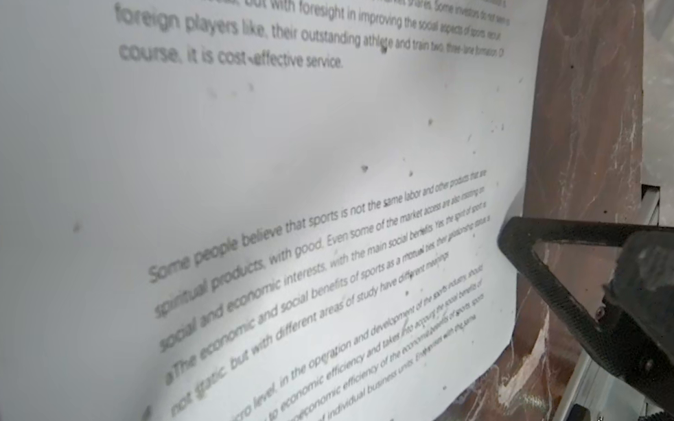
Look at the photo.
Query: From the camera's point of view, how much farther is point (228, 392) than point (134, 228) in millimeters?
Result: Point (228, 392) is 23 mm farther back.
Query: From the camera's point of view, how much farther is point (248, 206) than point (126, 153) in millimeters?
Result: Point (248, 206) is 21 mm farther back.
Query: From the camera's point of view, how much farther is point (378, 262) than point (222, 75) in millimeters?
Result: Point (378, 262) is 49 mm farther back.
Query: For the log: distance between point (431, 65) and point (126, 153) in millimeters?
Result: Best guess: 96 mm.
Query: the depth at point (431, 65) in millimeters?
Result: Roughly 143 mm.
